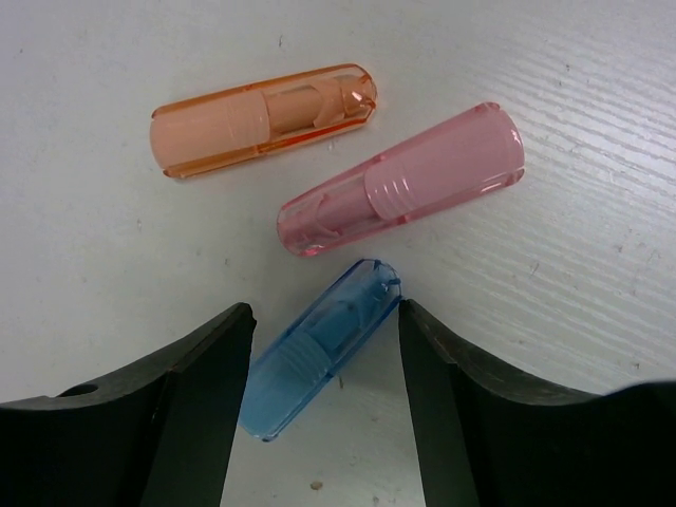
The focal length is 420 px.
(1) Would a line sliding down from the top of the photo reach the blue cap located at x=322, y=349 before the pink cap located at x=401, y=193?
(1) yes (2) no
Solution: 2
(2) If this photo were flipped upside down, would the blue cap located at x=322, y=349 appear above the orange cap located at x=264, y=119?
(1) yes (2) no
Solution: 1
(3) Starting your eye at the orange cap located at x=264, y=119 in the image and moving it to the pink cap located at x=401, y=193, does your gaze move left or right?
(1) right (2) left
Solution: 1
